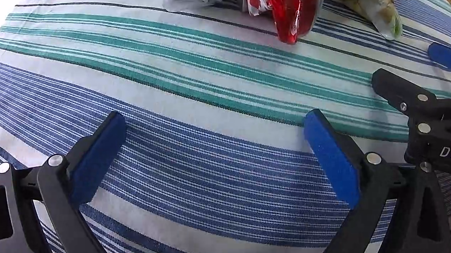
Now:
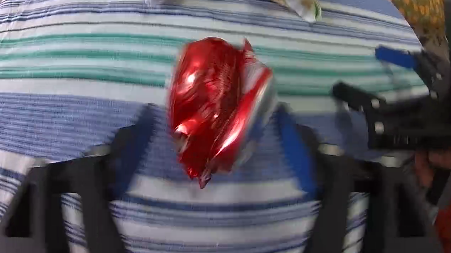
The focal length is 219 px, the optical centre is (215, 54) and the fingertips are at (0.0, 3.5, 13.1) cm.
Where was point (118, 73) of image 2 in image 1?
[139, 68]
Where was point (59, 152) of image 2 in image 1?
[50, 146]
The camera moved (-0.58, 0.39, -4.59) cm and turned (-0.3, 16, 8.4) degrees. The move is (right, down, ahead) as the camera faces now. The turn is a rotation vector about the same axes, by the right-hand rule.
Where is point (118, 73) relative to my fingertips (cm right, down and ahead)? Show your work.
In image 1: (139, 68)
Lens distortion: small
Corrected for the turn = (139, 68) rotated by (0.3, -16, -8.4) degrees = (65, 86)
Disparity in x = 65 − 118 = -53 px
Pixels from centre = 65 − 215 = -150 px
Depth = (focal length × move right − pixels from centre × move ahead) / disparity = (219 × (-0.58) − (-150) × (-4.59)) / (-53) = (-127.02 − 688.5) / (-53) = -815.52 / (-53) = 15.4 cm
Right of the camera ≈ -7.3 cm
Down from the camera ≈ 1.4 cm
Offset = (right, down, depth) − fingertips = (-7.3, 1.4, 15.4) − (0.0, 3.5, 13.1) = (-7.3, -2.1, 2.3) cm
Is that point where the fingertips would close? no
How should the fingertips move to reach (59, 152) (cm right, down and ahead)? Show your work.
In image 1: (50, 146)
Lens distortion: too large to triangulate
Depth ≈ 11.4 cm
Right of the camera ≈ -11.1 cm
Down from the camera ≈ 7.0 cm
Offset = (right, down, depth) − fingertips = (-11.1, 7.0, 11.4) − (0.0, 3.5, 13.1) = (-11.1, 3.5, -1.7) cm
Is that point where the fingertips would close? no
